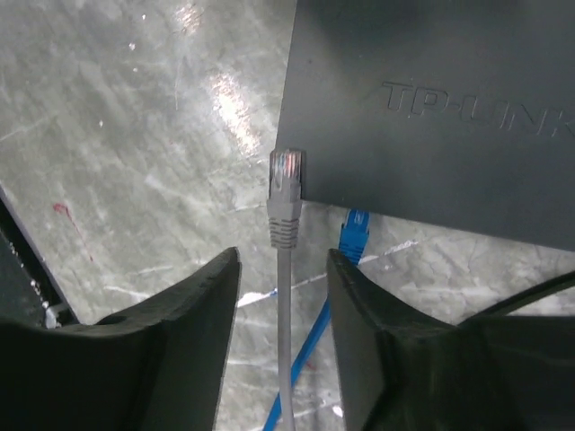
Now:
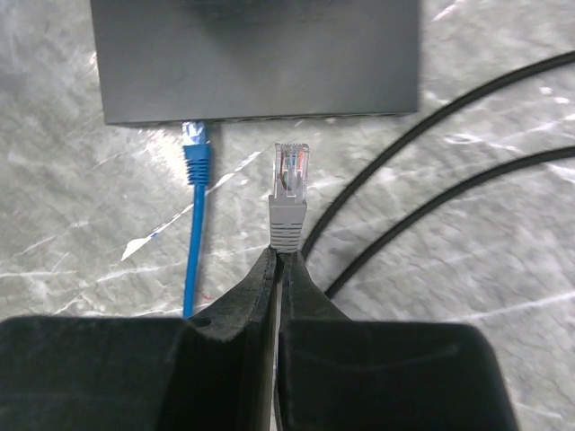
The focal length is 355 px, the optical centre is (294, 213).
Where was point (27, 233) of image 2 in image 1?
[145, 256]
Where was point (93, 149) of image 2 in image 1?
[235, 193]
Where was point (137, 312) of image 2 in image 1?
[234, 359]
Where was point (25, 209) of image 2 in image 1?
[150, 233]
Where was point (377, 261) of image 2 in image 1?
hidden
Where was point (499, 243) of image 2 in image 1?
out of view
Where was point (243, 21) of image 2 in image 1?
[461, 118]
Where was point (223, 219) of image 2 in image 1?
hidden
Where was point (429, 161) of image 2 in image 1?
out of view
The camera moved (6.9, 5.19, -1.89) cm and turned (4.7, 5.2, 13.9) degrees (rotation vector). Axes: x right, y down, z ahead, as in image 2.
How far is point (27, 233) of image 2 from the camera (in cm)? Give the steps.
In image 1: (145, 256)
Lens distortion: small
Without the rotation = (145, 256) rotated by (-4.7, -5.2, -13.9) degrees = (122, 329)
Parallax in y = 329 - 233 = 96 px
Pixels from centre = 329 - 213 = 116 px
Depth = (focal length × move down - pixels from centre × move ahead) / parallax = (355 × 5.19 - 116 × (-1.89)) / 96 = (1842.45 - (-219.24)) / 96 = 2061.69 / 96 = 21.5 cm
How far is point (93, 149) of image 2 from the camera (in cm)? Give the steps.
In image 1: (235, 193)
Lens distortion: small
Without the rotation = (235, 193) rotated by (-4.7, -5.2, -13.9) degrees = (202, 241)
Parallax in x = 202 - 93 = 109 px
Pixels from centre = 202 - 294 = -92 px
Depth = (focal length × move right - pixels from centre × move ahead) / parallax = (355 × 6.9 - (-92) × (-1.89)) / 109 = (2449.5 - 173.88) / 109 = 2275.62 / 109 = 20.9 cm
